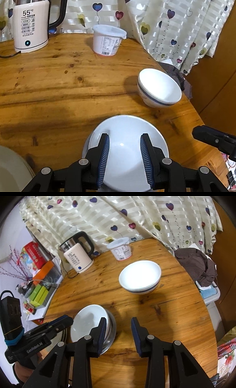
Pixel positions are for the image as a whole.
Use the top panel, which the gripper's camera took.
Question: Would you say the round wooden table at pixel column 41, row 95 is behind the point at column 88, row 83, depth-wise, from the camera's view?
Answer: Nope

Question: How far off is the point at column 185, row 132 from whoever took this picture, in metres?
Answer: 0.277 metres

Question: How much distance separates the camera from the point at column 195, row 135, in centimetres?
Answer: 14.6 centimetres

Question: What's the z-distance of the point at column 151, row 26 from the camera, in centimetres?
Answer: 61.8 centimetres

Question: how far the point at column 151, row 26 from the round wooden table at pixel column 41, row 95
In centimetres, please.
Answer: 64.0 centimetres

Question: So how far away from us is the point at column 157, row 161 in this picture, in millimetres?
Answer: 76 millimetres

